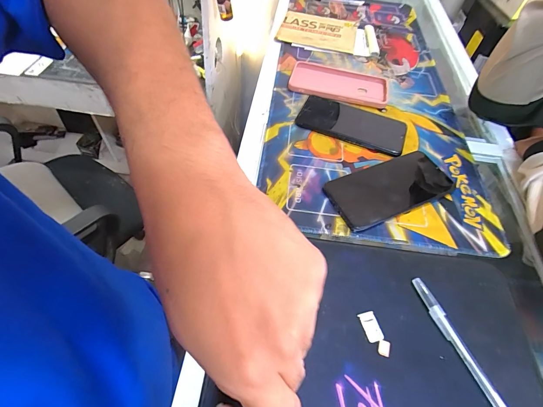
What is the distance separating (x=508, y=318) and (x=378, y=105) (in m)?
0.328

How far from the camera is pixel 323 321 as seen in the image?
275 mm

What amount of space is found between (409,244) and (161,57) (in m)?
0.301

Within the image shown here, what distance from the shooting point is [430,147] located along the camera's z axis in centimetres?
42.7

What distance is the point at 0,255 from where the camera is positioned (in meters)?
0.169

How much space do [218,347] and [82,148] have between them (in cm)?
169.7

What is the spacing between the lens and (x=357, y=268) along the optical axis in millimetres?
309

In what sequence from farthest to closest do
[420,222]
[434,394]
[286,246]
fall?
[420,222] → [434,394] → [286,246]

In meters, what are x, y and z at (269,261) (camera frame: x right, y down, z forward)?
(-0.001, 0.026, 0.135)

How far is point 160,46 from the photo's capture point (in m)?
0.180

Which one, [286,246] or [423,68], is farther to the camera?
[423,68]

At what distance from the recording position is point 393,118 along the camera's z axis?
17.75 inches

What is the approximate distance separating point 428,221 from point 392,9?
1.871 feet

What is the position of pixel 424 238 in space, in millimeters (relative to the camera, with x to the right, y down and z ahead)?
(175, 40, 337)

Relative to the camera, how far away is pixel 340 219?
1.127 ft

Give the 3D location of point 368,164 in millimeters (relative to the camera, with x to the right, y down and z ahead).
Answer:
(131, -53, 399)

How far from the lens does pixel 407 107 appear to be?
48.1cm

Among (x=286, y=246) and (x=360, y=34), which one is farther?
(x=360, y=34)

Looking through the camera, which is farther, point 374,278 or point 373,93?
point 373,93

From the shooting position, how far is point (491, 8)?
874 mm

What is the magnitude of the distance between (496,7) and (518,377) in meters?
1.036

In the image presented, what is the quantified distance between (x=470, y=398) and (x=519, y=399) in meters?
0.042

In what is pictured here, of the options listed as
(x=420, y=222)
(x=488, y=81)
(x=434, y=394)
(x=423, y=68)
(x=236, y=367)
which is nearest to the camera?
(x=236, y=367)
